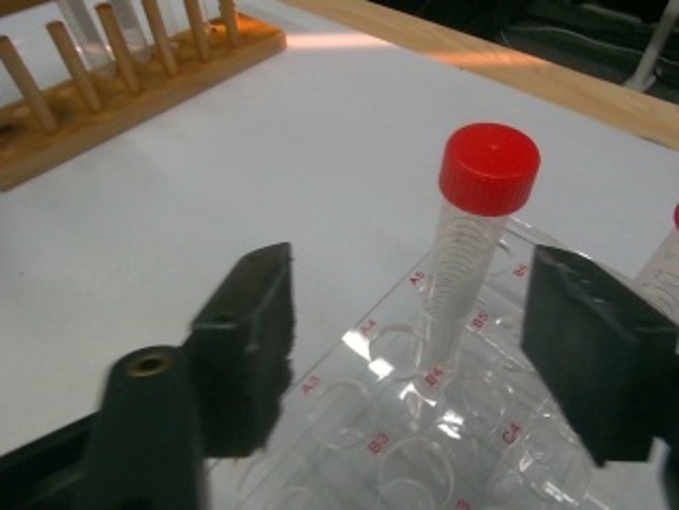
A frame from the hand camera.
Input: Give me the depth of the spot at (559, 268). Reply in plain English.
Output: It's about 85 mm away.
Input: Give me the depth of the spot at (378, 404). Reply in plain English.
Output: It's about 190 mm away.
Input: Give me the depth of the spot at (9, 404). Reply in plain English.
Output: It's about 201 mm away.
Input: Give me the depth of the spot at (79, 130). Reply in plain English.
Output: It's about 304 mm away.
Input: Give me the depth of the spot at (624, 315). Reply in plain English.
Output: It's about 68 mm away.
